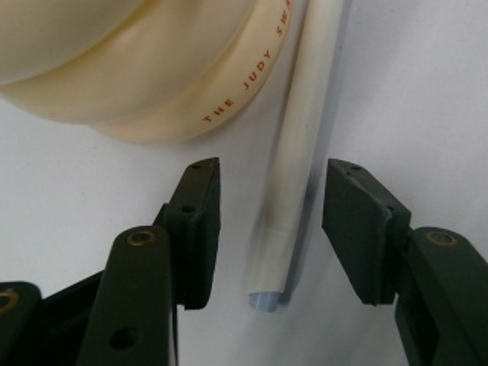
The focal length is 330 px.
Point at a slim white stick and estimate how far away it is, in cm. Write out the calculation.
Location: (307, 101)
Opposite edges: (277, 150), (312, 157)
Size in pixels = sqrt((312 - 277)**2 + (157 - 150)**2) = 36 px
Actual size ~ 1.2 cm
Depth = focal length * actual size / size in pixels = 330 * 1.2 / 36 = 11.0 cm
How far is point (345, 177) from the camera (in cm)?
8.8
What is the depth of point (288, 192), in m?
0.115
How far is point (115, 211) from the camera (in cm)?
14.4
